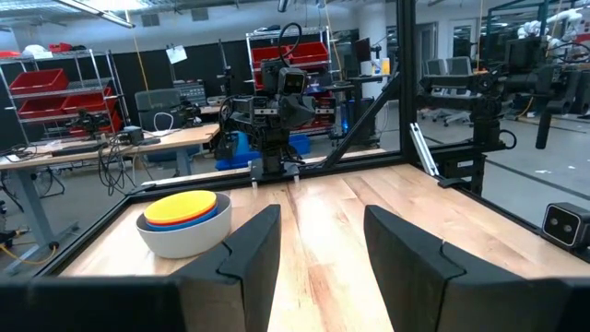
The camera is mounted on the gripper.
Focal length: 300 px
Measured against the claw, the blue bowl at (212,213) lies left.
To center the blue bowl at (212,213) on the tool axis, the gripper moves 15.6 centimetres left and 18.9 centimetres down.
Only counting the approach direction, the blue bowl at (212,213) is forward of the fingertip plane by 35.3 centimetres.
